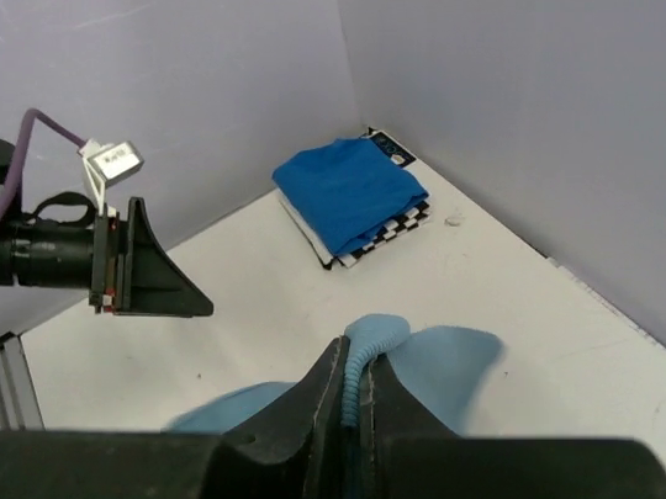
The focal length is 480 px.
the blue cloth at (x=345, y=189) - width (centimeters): 17
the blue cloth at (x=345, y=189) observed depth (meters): 0.75
